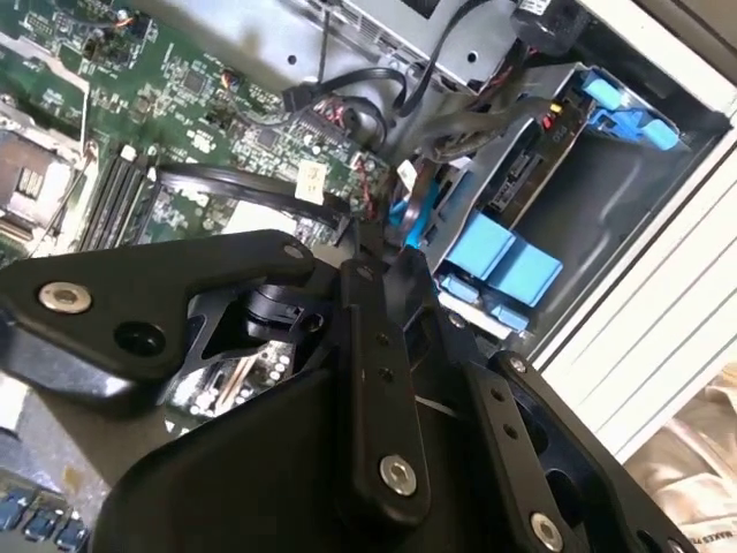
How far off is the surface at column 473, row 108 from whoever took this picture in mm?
248mm
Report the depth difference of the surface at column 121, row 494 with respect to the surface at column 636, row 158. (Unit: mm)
-184mm
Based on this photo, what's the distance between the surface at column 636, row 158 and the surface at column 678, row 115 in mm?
46mm
